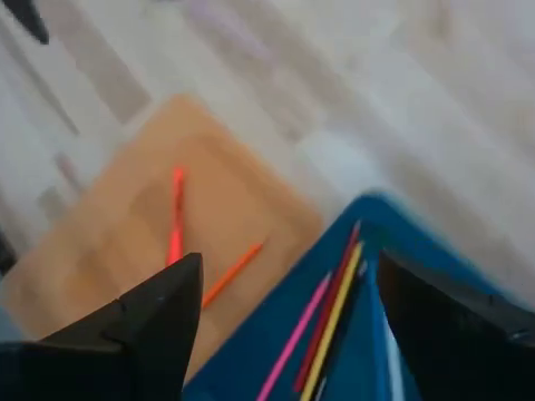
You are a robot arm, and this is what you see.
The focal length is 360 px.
**Question:** Relative to the photo, should the blue tray at x=230, y=378 be pushed down or up so it arrives at the orange pencil at x=243, y=262?
**Answer:** Up

**Question:** Along the gripper's pointing axis, does a displacement of 54 cm bring the fingertips beyond the plane level with the orange pencil at x=243, y=262? Write 1 for yes and 0 for no.
**Answer:** 1

**Question:** Which sideways direction is away from the blue tray at x=230, y=378 for the gripper, left or right?
**Answer:** Right

**Question:** Can you confirm whether the orange pencil at x=243, y=262 is to the right of the gripper? Write 1 for yes and 0 for no.
**Answer:** 0

